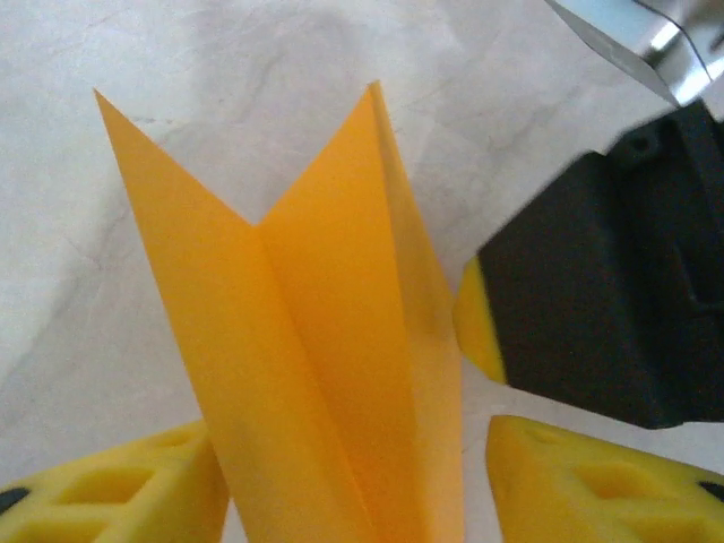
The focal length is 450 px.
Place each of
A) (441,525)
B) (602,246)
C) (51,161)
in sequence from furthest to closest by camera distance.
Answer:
1. (51,161)
2. (441,525)
3. (602,246)

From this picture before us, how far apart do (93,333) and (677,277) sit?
19.0 cm

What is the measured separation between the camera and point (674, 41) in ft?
0.343

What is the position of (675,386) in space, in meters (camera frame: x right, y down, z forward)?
(0.065, 0.023, 0.090)

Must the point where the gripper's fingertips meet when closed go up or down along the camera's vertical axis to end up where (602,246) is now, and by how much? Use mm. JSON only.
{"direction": "up", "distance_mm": 41}

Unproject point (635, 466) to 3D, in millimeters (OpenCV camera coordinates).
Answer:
(44, 30, 68)

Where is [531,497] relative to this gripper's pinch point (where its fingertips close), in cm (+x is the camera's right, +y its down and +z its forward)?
(2.8, 0.1, -2.1)

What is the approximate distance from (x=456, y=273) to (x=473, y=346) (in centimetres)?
6.1

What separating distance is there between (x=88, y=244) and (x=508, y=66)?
0.659 ft

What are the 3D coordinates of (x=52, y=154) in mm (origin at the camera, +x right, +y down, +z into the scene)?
(-132, -52, 191)

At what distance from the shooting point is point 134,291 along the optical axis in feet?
0.583

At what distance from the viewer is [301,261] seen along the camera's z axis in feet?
0.521

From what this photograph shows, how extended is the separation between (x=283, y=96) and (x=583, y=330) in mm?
160

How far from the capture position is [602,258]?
95mm

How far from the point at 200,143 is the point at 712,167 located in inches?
7.01

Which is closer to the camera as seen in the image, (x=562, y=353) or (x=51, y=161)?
(x=562, y=353)

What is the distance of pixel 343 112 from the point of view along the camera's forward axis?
19.8 centimetres

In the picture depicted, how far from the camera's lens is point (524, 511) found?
0.246 feet

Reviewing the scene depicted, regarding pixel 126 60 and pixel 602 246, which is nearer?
pixel 602 246

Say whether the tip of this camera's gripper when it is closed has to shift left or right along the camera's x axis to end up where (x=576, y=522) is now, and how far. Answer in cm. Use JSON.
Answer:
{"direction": "right", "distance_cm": 2.8}

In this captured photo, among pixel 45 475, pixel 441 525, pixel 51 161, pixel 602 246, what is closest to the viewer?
pixel 45 475

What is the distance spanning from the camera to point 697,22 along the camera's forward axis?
0.102 metres

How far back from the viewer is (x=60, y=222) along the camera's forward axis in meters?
0.184

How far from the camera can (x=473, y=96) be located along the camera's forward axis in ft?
0.657

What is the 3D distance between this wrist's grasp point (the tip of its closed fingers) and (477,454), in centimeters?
9.1

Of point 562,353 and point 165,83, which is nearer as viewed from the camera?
point 562,353

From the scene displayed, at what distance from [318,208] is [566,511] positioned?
118mm
